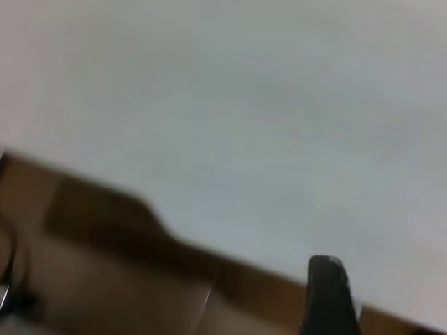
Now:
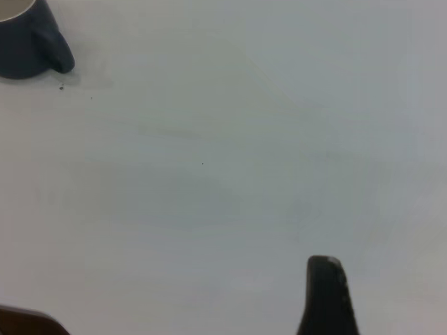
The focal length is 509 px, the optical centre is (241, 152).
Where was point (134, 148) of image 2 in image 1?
[232, 43]
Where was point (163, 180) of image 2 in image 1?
[258, 80]
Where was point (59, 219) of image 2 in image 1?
[156, 107]
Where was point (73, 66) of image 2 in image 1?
out of view
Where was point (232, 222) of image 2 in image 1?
[323, 132]
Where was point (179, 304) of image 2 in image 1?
[262, 204]
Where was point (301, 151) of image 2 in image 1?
[408, 64]
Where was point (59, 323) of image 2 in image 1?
[151, 204]
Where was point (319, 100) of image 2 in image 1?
[439, 8]
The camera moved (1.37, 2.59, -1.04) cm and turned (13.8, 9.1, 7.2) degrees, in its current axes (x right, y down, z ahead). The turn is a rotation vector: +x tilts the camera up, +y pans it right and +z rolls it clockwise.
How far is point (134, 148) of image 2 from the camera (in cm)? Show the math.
Same point in image 1: (232, 43)
Lens distortion: small
With the camera's turn undone = (232, 43) rotated by (-13.8, -9.1, -7.2) degrees = (145, 173)
Shift in y = 173 - 148 = 25 px
Pixels from centre = 173 - 152 = 21 px
Depth = (focal length * move down - pixels from centre * move ahead) / shift = (509 * 2.59 - 21 * (-1.04)) / 25 = (1318.31 - (-21.84)) / 25 = 1340.15 / 25 = 53.6 cm
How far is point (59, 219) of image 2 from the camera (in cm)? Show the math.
Same point in image 1: (156, 107)
Lens distortion: small
With the camera's turn undone = (156, 107) rotated by (-13.8, -9.1, -7.2) degrees = (71, 248)
Shift in y = 248 - 219 = 29 px
Pixels from centre = 248 - 152 = 96 px
Depth = (focal length * move down - pixels from centre * move ahead) / shift = (509 * 2.59 - 96 * (-1.04)) / 29 = (1318.31 - (-99.84)) / 29 = 1418.15 / 29 = 48.9 cm
